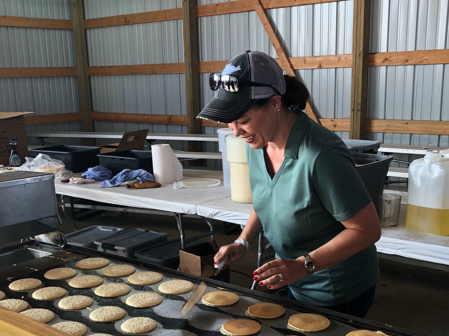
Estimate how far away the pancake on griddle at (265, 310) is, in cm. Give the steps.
Edges: (247, 309), (284, 312)
True size ≈ 12.5 cm
Apparent size = sqrt((284 - 247)^2 + (312 - 309)^2) = 37 px
Focal length ≈ 520 px
Depth = focal length * true size / apparent size = 520 * 12.5 / 37 = 175.7 cm
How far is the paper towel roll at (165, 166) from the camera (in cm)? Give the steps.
Edges: (166, 144), (166, 184)
True size ≈ 32.3 cm
Apparent size = 184 - 144 = 40 px
Depth = focal length * true size / apparent size = 520 * 32.3 / 40 = 419.9 cm
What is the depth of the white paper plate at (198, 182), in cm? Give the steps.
Edges: (182, 182), (220, 182)
True size ≈ 31.0 cm
Apparent size = 220 - 182 = 38 px
Depth = focal length * true size / apparent size = 520 * 31.0 / 38 = 424.2 cm
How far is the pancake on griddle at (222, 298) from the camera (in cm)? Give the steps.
Edges: (201, 298), (239, 298)
True size ≈ 13.2 cm
Apparent size = 239 - 201 = 38 px
Depth = focal length * true size / apparent size = 520 * 13.2 / 38 = 180.6 cm
